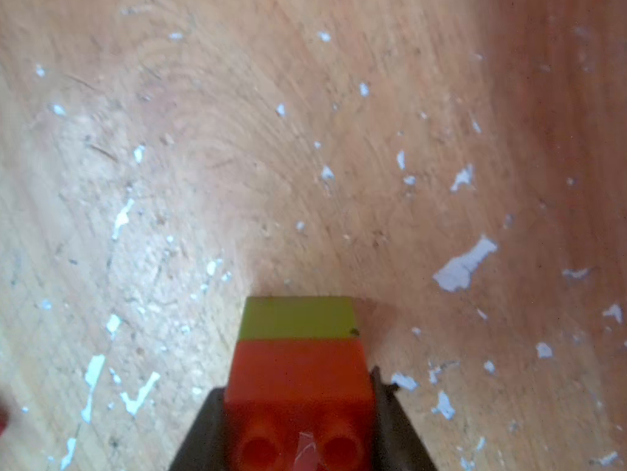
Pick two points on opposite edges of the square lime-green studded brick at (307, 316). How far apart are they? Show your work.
Actual size ≈ 2.9 cm
Edges: (242, 318), (355, 316)
Size in the image = √((355 - 242)² + (318 - 316)²) = 113 px
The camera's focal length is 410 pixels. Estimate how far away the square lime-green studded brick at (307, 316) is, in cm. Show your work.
Distance from the camera = focal length · actual size / size in the image = 410 · 2.9 / 113 = 10.5 cm
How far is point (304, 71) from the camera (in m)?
0.101
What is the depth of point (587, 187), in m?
0.109
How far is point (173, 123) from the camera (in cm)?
10.4
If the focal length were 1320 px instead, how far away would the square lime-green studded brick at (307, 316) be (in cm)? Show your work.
Distance from the camera = focal length · actual size / size in the image = 1320 · 2.9 / 113 = 33.9 cm
